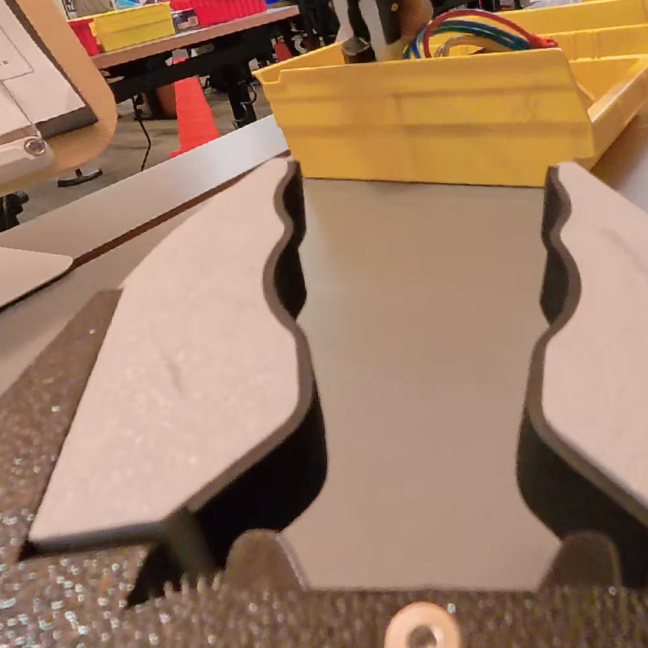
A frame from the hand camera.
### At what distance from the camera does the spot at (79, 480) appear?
7.4 cm.

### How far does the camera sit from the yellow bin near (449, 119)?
43.1 cm.

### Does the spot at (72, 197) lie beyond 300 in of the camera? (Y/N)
N.

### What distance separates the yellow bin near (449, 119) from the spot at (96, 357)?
39.7 cm.

